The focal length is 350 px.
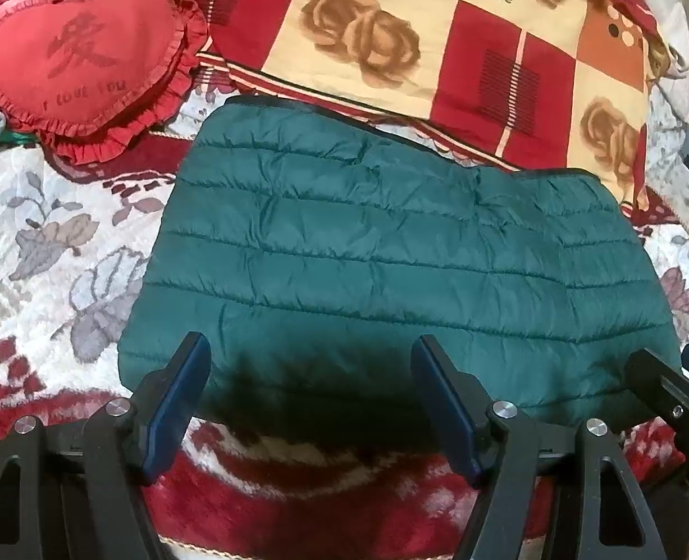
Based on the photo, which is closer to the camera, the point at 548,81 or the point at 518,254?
the point at 518,254

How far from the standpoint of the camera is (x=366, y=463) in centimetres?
20.5

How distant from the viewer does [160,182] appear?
40.0cm

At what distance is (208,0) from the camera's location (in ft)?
1.317

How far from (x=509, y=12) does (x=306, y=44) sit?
37.2cm

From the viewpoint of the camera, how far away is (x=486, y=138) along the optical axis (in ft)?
1.645

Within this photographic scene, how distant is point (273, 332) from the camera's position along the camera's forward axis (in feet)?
0.577

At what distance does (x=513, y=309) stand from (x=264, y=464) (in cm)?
18.2

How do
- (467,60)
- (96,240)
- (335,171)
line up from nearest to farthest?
1. (335,171)
2. (96,240)
3. (467,60)

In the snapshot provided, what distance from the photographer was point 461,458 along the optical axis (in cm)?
7.6

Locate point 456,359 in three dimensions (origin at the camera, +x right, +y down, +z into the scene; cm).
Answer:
(6.0, 4.3, 17.5)

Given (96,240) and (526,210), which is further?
(96,240)

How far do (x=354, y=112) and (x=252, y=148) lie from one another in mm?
296

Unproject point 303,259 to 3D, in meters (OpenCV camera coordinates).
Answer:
(-0.024, -0.012, 0.200)

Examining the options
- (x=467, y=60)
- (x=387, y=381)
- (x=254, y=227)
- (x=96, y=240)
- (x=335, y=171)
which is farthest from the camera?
(x=467, y=60)

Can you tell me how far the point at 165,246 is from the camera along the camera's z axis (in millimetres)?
202

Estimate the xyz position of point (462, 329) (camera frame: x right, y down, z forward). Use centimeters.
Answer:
(6.6, 2.8, 18.4)

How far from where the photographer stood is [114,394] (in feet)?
0.635

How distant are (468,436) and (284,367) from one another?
0.111 metres

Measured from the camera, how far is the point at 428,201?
0.752 feet

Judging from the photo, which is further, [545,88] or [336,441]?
[545,88]

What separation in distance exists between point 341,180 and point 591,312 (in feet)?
0.689

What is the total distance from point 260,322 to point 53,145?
460 mm
